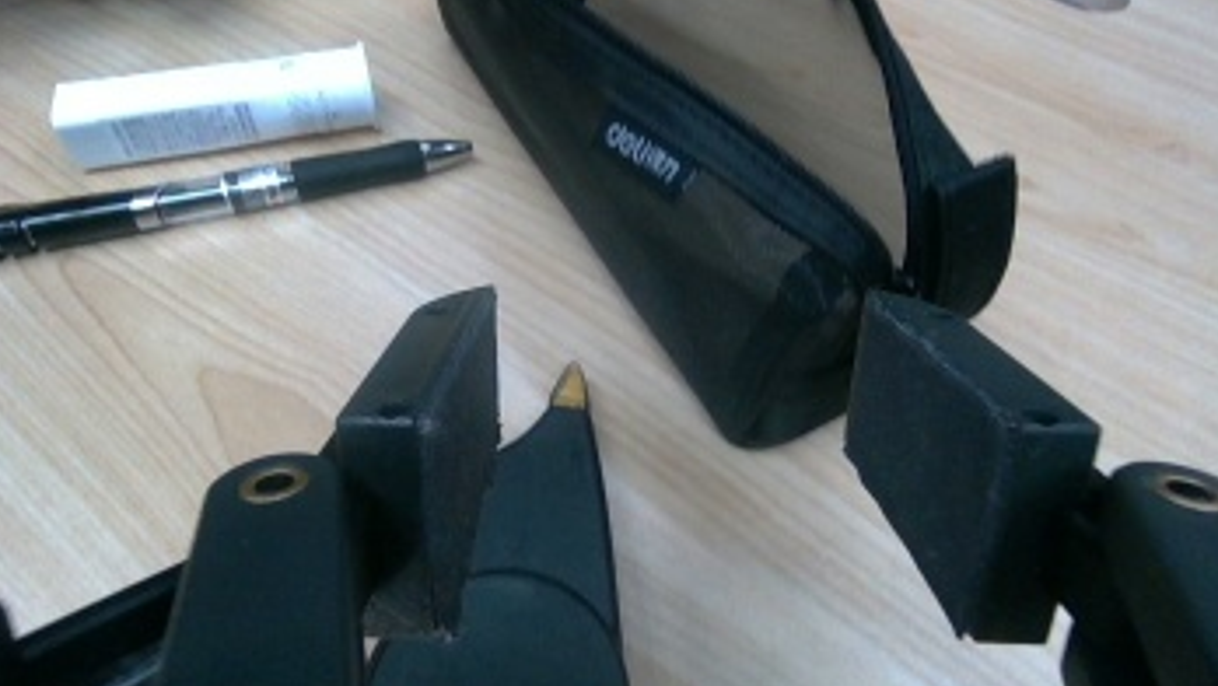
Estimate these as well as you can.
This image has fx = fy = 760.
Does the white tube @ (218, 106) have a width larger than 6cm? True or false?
False.
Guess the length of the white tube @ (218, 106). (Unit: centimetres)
9cm.
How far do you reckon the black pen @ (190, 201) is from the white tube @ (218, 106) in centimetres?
3cm.
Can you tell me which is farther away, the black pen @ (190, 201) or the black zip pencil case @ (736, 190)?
The black pen.
